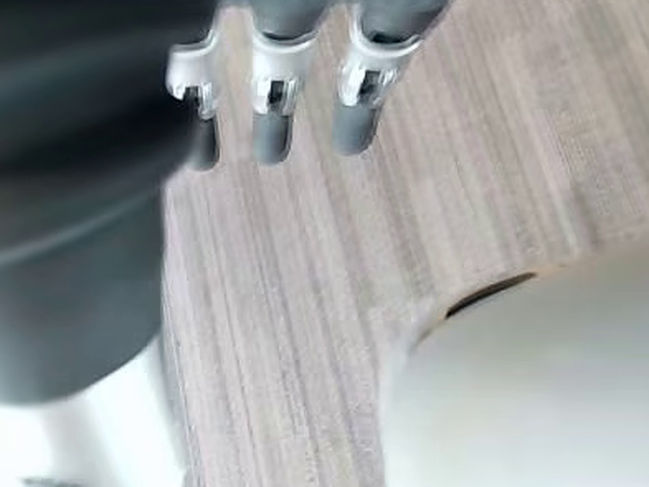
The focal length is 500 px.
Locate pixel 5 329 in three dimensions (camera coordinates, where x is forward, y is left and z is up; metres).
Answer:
(0.056, 0.038, -0.011)

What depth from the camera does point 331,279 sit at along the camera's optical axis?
2.000 ft

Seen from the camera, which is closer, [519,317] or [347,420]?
[519,317]

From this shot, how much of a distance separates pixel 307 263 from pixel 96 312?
56.1 cm

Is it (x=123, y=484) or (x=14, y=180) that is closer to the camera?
(x=14, y=180)

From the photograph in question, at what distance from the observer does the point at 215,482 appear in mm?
674

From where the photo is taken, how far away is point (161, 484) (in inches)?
3.32

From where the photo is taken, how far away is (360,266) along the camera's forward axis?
1.951 feet

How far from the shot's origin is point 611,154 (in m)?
0.498

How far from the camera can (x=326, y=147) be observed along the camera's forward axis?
61.7cm

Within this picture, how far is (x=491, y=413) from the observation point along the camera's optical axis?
0.120 m

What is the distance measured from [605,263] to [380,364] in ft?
1.574

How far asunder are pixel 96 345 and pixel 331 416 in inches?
22.58

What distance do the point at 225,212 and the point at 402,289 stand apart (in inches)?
10.17

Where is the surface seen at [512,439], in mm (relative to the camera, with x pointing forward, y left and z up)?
(120, -40, -42)

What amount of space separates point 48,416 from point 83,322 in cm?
1.5

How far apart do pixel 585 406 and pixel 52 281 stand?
97 millimetres

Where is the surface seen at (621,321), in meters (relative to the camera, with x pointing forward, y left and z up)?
(0.105, -0.055, -0.014)

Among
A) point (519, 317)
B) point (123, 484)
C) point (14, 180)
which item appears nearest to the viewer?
point (14, 180)

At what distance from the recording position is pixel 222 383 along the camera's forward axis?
2.202 feet

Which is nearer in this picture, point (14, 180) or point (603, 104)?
point (14, 180)

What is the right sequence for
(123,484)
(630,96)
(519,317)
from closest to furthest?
(123,484)
(519,317)
(630,96)

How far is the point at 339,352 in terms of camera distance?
1.980 ft
